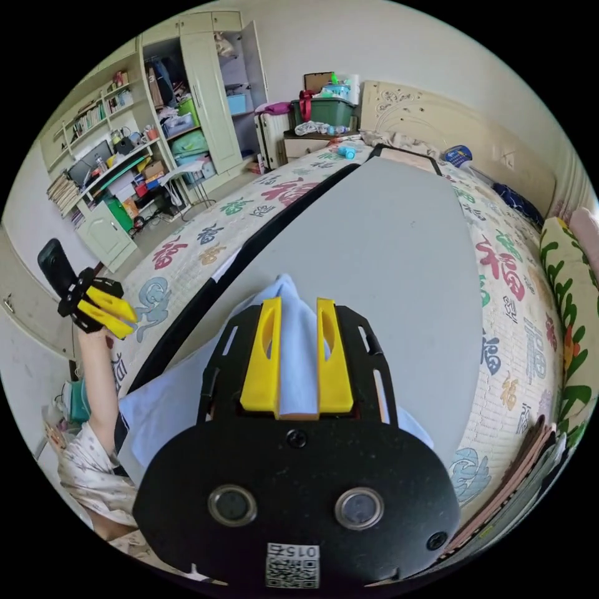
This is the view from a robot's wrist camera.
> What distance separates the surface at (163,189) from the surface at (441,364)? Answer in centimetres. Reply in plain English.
Straight line: 267.3 centimeters.
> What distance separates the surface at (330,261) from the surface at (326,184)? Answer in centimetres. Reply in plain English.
Straight line: 39.9 centimeters.
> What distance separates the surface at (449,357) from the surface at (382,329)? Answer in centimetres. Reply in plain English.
Straight line: 12.5 centimeters.
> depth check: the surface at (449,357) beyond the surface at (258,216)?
no
